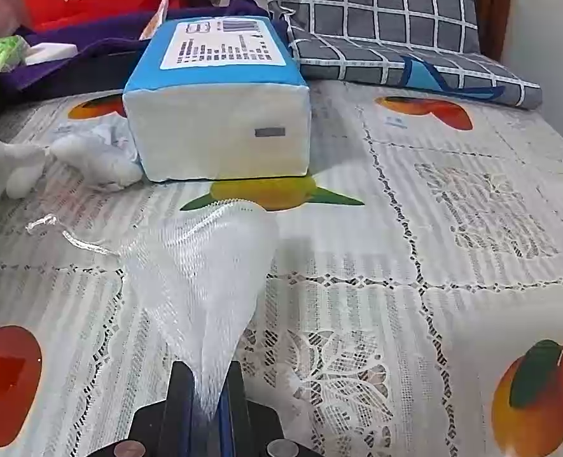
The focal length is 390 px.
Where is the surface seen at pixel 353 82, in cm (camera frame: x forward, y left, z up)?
(32.3, -6.6, 12.7)

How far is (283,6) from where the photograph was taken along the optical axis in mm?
393

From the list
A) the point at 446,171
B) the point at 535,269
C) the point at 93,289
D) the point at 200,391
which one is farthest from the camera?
the point at 446,171

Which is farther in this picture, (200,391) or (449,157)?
(449,157)

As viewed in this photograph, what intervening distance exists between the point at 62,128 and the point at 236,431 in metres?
0.274

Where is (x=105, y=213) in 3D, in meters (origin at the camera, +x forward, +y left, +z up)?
(0.182, 0.087, 0.009)

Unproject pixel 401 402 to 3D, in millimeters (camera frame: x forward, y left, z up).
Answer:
(118, -42, -56)

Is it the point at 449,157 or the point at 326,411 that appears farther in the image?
the point at 449,157

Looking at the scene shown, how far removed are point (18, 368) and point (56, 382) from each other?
0.019 metres

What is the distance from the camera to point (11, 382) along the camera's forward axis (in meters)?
0.110

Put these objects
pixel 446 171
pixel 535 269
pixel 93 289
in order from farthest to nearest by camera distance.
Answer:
pixel 446 171, pixel 535 269, pixel 93 289

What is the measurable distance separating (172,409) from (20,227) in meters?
0.150

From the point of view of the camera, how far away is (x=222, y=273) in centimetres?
12.3

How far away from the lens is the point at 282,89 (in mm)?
177

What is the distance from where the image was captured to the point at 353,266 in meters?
0.162

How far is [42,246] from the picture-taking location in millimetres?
163

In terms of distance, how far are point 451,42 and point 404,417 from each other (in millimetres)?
467

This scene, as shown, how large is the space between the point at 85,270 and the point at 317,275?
0.099 metres

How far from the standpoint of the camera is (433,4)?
406mm

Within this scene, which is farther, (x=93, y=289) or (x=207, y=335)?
(x=93, y=289)

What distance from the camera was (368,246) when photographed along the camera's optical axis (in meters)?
0.172

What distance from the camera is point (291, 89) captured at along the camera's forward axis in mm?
177

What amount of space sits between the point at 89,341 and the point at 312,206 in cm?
11.8
